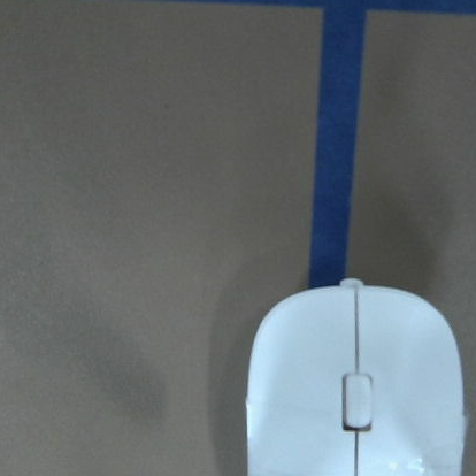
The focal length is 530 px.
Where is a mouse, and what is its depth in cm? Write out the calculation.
Location: (355, 402)
Edges: (247, 390), (462, 390)
Span in pixels = 462 − 247 = 215 px
Real span ≈ 5.6 cm
Distance = focal length × real span ÷ span in pixels = 530 × 5.6 ÷ 215 = 13.8 cm
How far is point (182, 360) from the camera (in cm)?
15.4
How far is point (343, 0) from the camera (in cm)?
12.2
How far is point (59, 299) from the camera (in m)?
0.15
